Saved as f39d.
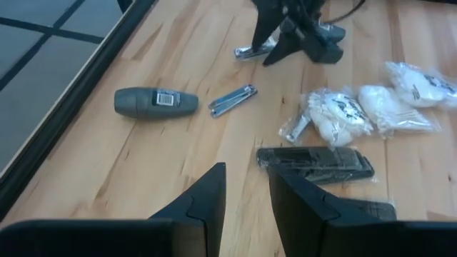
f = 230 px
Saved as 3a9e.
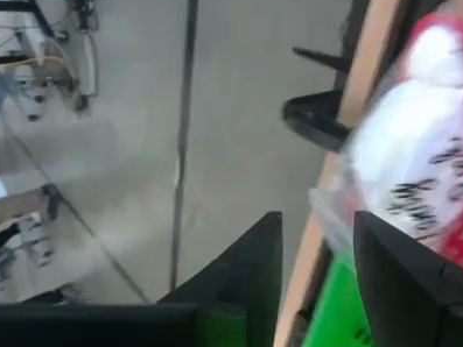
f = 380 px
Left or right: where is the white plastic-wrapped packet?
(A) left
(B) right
(B) right
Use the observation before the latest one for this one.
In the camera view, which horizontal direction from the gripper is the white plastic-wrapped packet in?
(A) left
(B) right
(B) right
